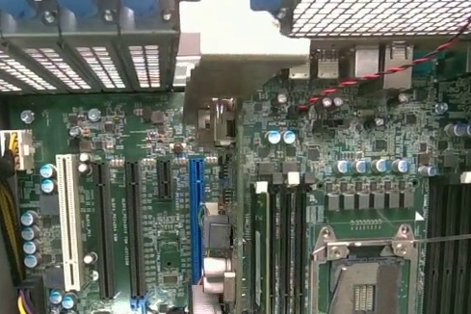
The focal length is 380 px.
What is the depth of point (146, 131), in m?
0.242
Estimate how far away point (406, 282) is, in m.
0.265
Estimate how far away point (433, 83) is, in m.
0.248
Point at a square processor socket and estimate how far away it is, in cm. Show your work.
Position in the image: (363, 312)
Opposite edges: (336, 299), (397, 300)
Span in pixels = sqrt((397 - 336)^2 + (300 - 299)^2) = 61 px
Real span: about 4.4 cm
Depth = focal length * real span / span in pixels = 380 * 4.4 / 61 = 27.4 cm
